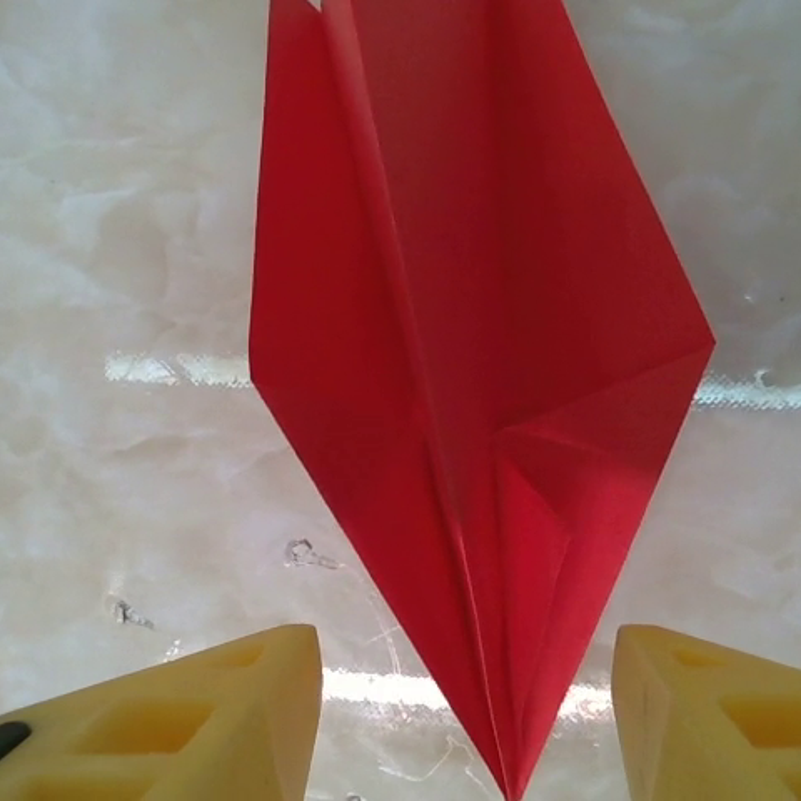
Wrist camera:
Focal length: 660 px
Up or down in image to aim the jaws at the red paper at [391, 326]: Up.
the red paper approach-axis distance ahead of gripper: 2 inches.
the red paper side relative to gripper (left/right): Left.
